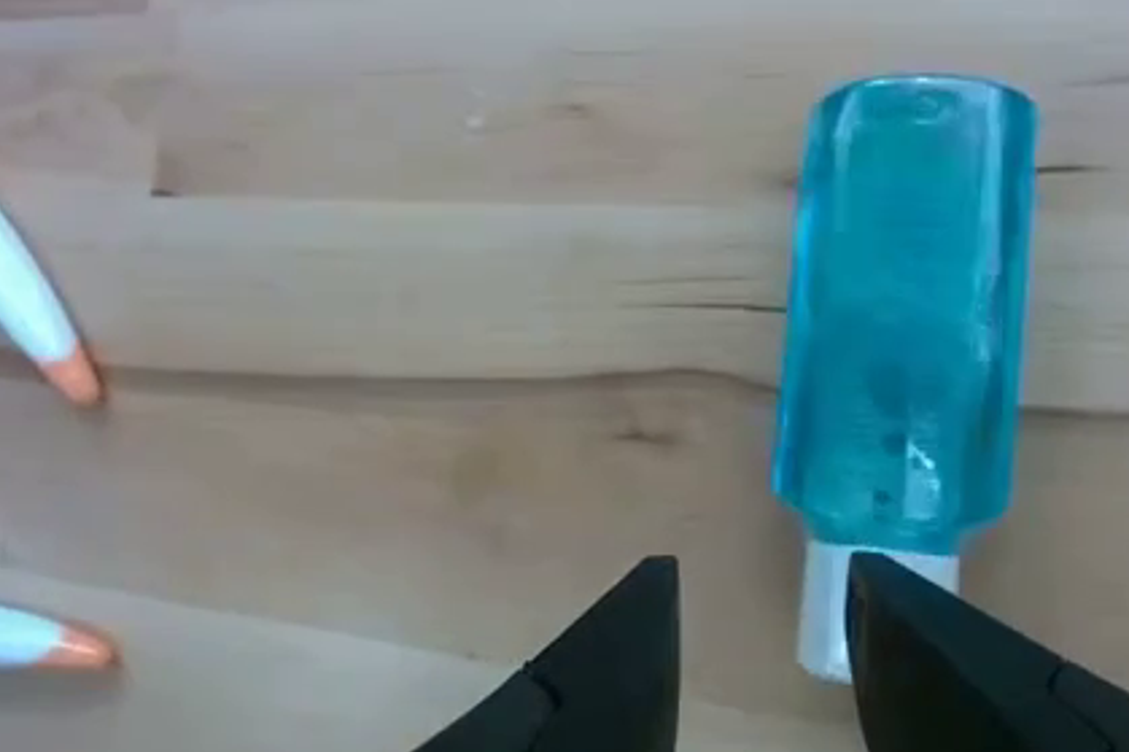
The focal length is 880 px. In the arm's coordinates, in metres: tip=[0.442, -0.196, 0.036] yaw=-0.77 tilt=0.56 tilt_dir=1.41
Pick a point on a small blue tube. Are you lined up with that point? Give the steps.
Small blue tube: pixel (901, 351)
Spot straight below the gripper: (815, 586)
Error right in the picture: about 0.014 m
Error up in the picture: about 0.033 m
Picture right, in the arm's axes = (cos(yaw), sin(yaw)) = (cos(-0.77), sin(-0.77)) = (0.718, -0.696)
Picture up, in the arm's axes = (-sin(yaw), cos(yaw)) = (0.696, 0.718)
Move = error right * picture right + error up * picture up = 0.014 * (0.718, -0.696) + 0.033 * (0.696, 0.718) = (0.033, 0.014) m
Goal = tip + move = (0.442, -0.196) + (0.033, 0.014) = (0.475, -0.182) m
Length of the move = sqrt(0.033^2 + 0.014^2) = 0.036 m
Lined up (within 0.02 m)? 0.036 >= 0.02, so no
